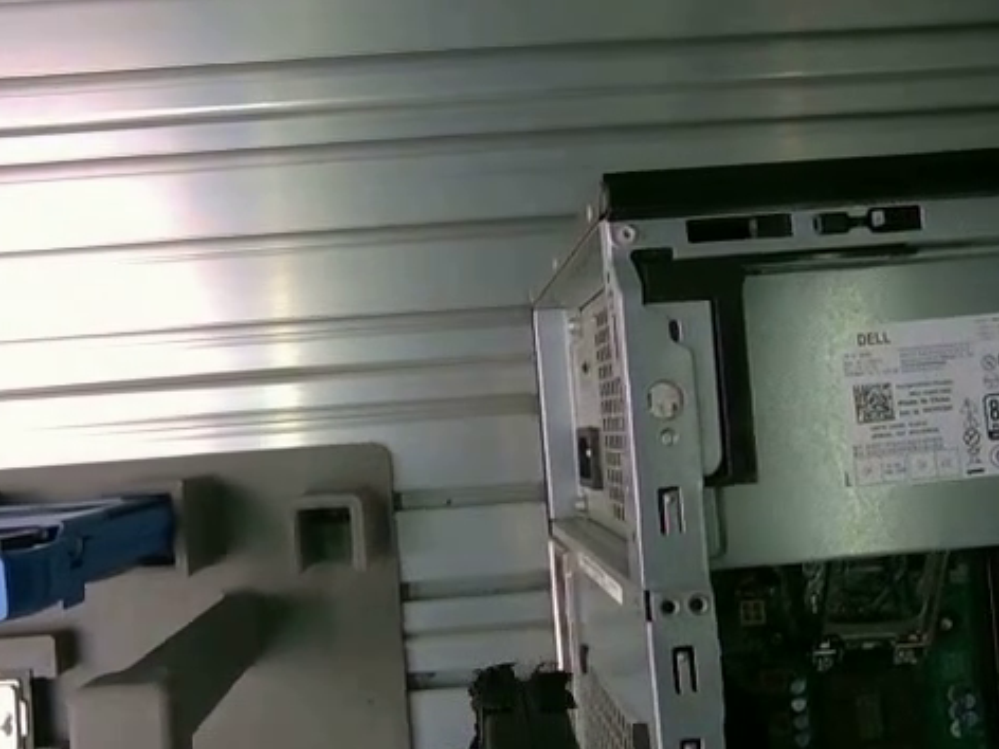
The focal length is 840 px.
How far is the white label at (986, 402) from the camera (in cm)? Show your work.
Physical span ~ 4.2 cm
Edge pixels: (978, 315), (993, 475)
Span in pixels = sqrt((993 - 978)**2 + (475 - 315)**2) = 161 px
Depth = focal length * physical span / span in pixels = 840 * 4.2 / 161 = 21.9 cm
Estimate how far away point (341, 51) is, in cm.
37.7
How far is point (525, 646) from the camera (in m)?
0.367
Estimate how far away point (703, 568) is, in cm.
19.9
